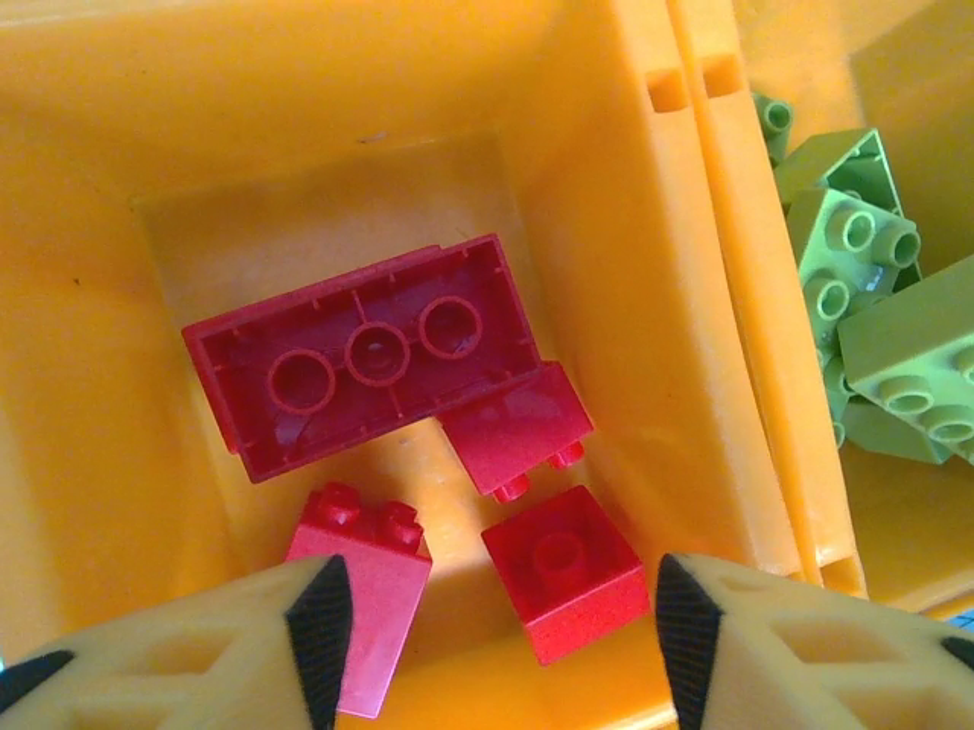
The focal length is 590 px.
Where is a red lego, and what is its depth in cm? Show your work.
Position in the image: (569, 571)
Edge pixels: (538, 504), (600, 635)
Apparent size = sqrt((600 - 538)^2 + (635 - 504)^2) = 145 px
Physical size: about 3.6 cm
Distance from the camera = focal length * physical size / apparent size = 590 * 3.6 / 145 = 14.6 cm
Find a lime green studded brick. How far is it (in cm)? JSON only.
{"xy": [854, 247], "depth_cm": 13.6}
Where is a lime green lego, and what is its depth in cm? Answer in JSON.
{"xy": [907, 345], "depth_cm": 12.3}
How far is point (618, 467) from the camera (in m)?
0.149
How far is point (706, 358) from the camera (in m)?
0.098
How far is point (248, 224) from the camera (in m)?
0.156
